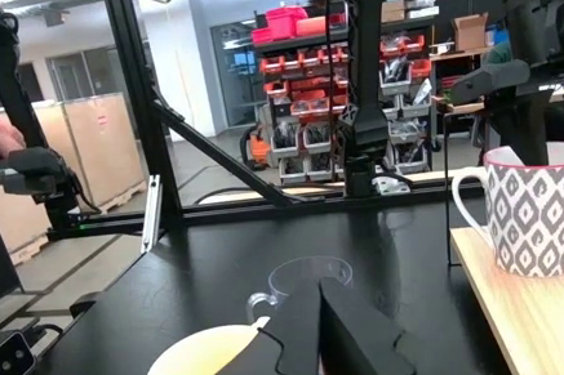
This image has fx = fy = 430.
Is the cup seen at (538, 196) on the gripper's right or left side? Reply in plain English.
Relative to my fingers, the cup seen at (538, 196) is on my right.
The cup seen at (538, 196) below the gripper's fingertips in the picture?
No.
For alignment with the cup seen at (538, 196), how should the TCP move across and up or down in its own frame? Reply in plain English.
To center the cup seen at (538, 196) on the tool axis, the gripper moves 183 millimetres to the right and 36 millimetres down.
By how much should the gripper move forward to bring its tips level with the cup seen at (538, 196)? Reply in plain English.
For the fingertips to be even with the cup seen at (538, 196), the arm must advance 209 millimetres.
